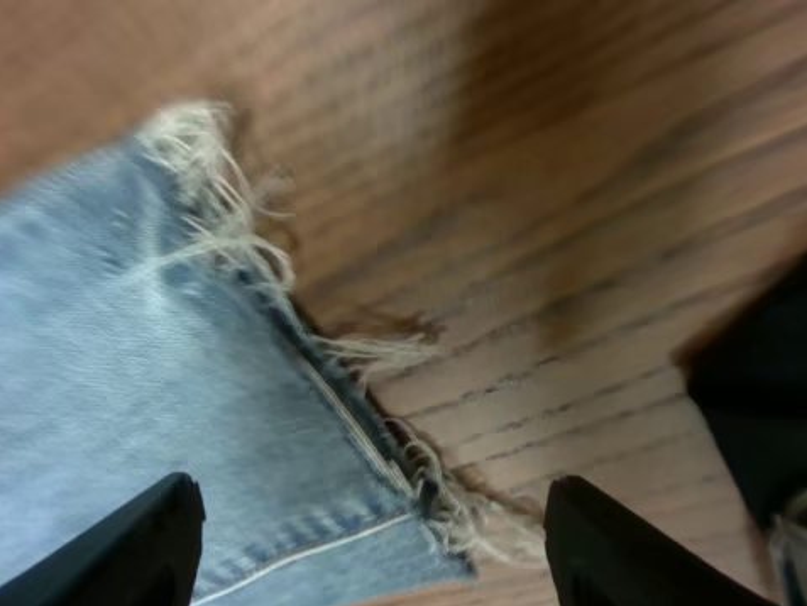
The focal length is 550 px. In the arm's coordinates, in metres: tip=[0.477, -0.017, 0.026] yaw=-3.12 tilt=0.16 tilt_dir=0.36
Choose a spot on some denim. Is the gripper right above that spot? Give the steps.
Denim: pixel (63, 369)
Where the gripper would land: (394, 390)
Offset right in the image ≈ -0.084 m
Offset up in the image ≈ -0.004 m
Image right, in the arm's axes = (cos(yaw), sin(yaw)) = (cos(-3.12), sin(-3.12)) = (-1.000, -0.022)
Image up, in the arm's axes = (-sin(yaw), cos(yaw)) = (0.022, -1.000)
Move = offset right * image right + offset up * image up = -0.084 * (-1.000, -0.022) + (-0.004) * (0.022, -1.000) = (0.084, 0.006) m
Goal = tip + move = (0.477, -0.017) + (0.084, 0.006) = (0.561, -0.011) m
Length of the move = sqrt(0.084^2 + 0.006^2) = 0.084 m
Lined up (within 0.02 m)? 0.084 >= 0.02, so no
